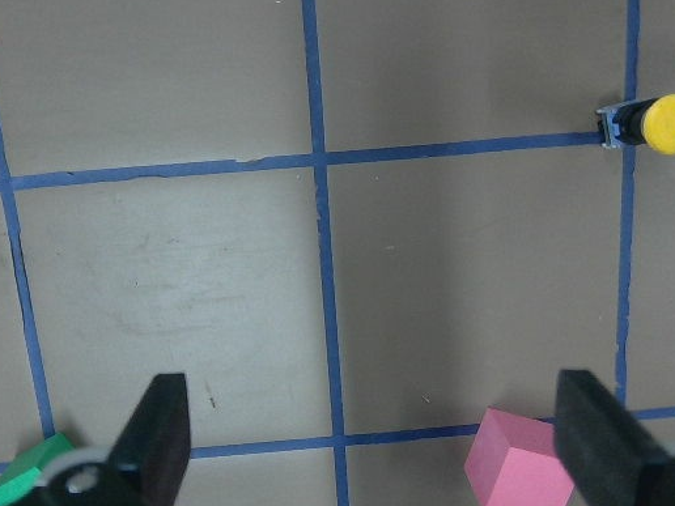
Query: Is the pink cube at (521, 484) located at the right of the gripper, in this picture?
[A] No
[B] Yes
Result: [B]
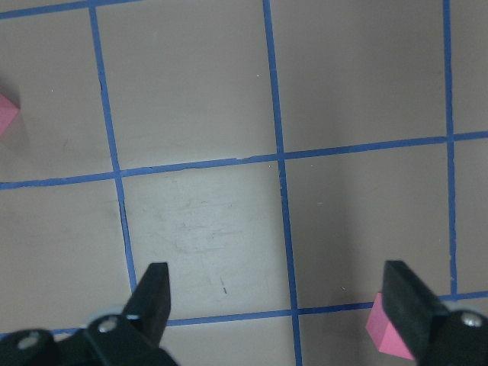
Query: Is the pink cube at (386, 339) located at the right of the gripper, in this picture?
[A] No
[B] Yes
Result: [B]
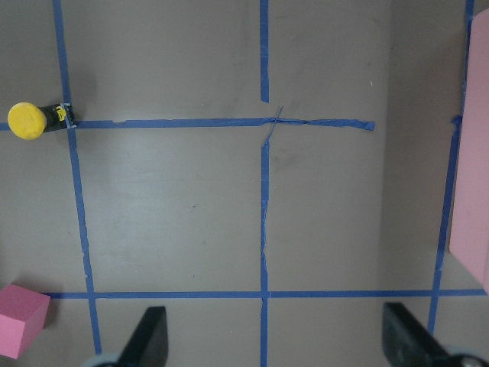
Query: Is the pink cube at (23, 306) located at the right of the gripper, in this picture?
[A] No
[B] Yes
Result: [A]
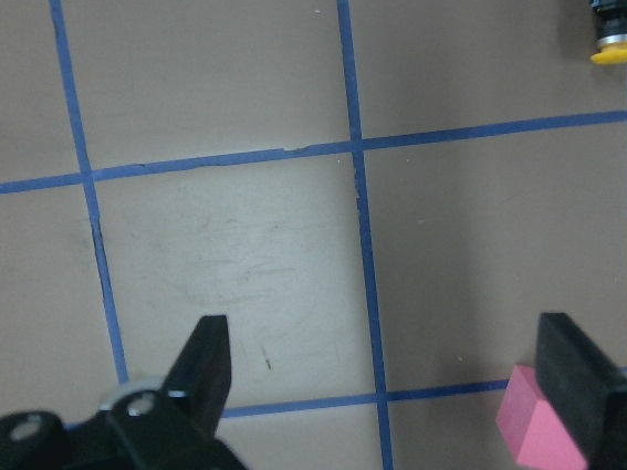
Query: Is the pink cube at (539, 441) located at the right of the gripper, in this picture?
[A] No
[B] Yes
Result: [B]
